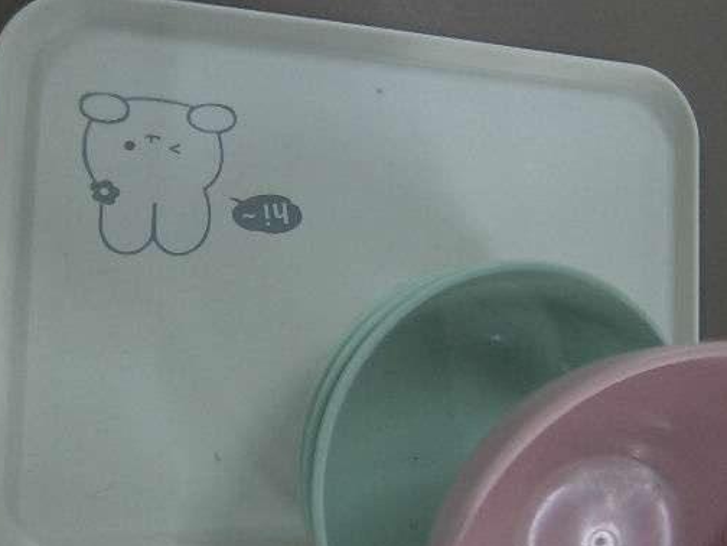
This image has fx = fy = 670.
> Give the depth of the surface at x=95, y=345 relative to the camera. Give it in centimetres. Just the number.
26.0
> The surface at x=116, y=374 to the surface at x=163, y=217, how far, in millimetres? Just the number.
64
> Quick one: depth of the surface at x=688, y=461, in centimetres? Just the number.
20.4
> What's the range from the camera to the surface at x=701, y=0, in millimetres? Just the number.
339
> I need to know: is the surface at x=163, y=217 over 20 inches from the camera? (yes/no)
no
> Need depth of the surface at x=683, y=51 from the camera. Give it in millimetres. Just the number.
335
